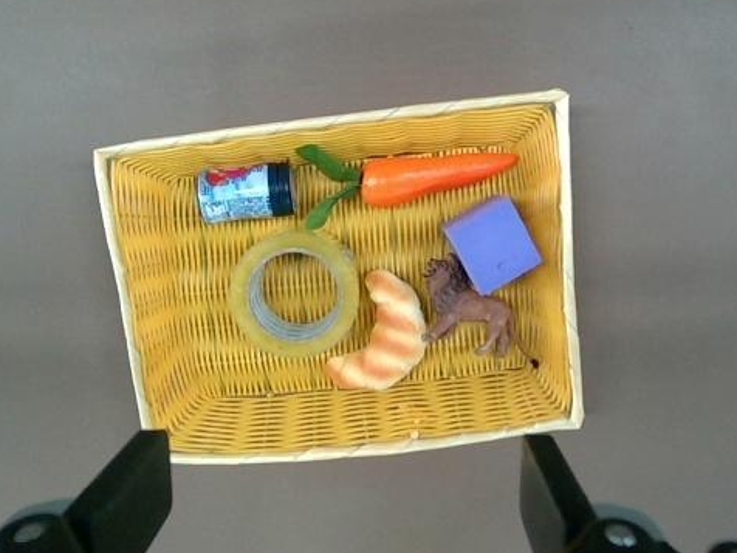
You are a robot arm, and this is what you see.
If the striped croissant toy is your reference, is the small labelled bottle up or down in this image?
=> up
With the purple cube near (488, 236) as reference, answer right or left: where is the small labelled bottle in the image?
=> left
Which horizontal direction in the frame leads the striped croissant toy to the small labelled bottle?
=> left
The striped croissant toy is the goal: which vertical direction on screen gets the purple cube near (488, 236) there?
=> down
